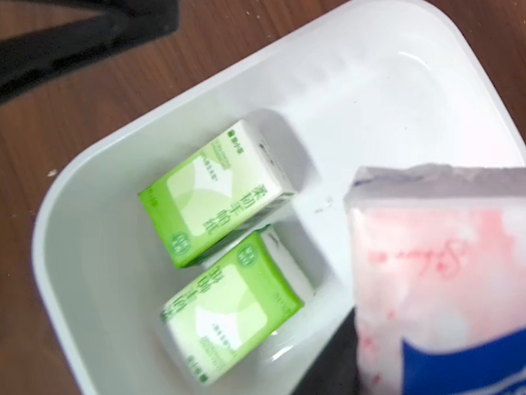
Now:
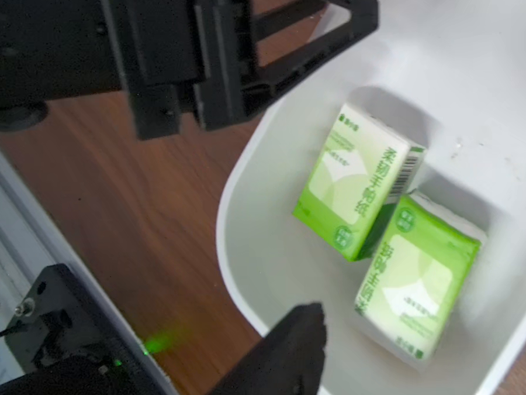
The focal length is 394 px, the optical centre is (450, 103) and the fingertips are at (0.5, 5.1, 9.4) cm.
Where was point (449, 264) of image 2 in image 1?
[268, 312]
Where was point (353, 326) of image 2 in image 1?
[150, 329]
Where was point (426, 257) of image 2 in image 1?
[250, 297]
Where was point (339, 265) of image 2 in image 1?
[164, 266]
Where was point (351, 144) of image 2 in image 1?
[228, 163]
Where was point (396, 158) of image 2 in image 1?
[264, 197]
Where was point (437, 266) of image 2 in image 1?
[256, 309]
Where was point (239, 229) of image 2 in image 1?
[77, 193]
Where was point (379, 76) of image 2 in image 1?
[286, 106]
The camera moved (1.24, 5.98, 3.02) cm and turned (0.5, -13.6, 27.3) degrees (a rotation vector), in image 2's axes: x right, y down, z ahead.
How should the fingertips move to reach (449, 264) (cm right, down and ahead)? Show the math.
Match in image 1: (268, 312)
Lens distortion: small
Without the rotation = (268, 312) rotated by (-0.5, 13.6, -27.3) degrees = (477, 343)
Parallax in y = 343 - 264 = 79 px
Pixels from centre = 343 - 103 = 240 px
Depth = (focal length · move down - pixels from centre · move ahead) / parallax = (394 · 5.98 - 240 · 3.02) / 79 = (2356.12 - 724.8) / 79 = 1631.32 / 79 = 20.6 cm
Right of the camera ≈ -0.1 cm
Down from the camera ≈ 7.8 cm
From the fingertips = (right, down, depth) - fingertips = (-0.1, 7.8, 20.6) - (0.5, 5.1, 9.4) = (-0.6, 2.7, 11.2) cm
Would the fingertips close on that exact spot? no
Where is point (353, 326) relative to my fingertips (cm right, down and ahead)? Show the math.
Match in image 1: (150, 329)
Lens distortion: small
Without the rotation = (150, 329) rotated by (-0.5, 13.6, -27.3) degrees = (390, 391)
Parallax in y = 391 - 326 = 65 px
Pixels from centre = 391 - 103 = 288 px
Depth = (focal length · move down - pixels from centre · move ahead) / parallax = (394 · 5.98 - 288 · 3.02) / 65 = (2356.12 - 869.76) / 65 = 1486.36 / 65 = 22.9 cm
Right of the camera ≈ -5.7 cm
Down from the camera ≈ 12.1 cm
From the fingertips = (right, down, depth) - fingertips = (-5.7, 12.1, 22.9) - (0.5, 5.1, 9.4) = (-6.2, 7.0, 13.5) cm
Would the fingertips close on that exact spot? no
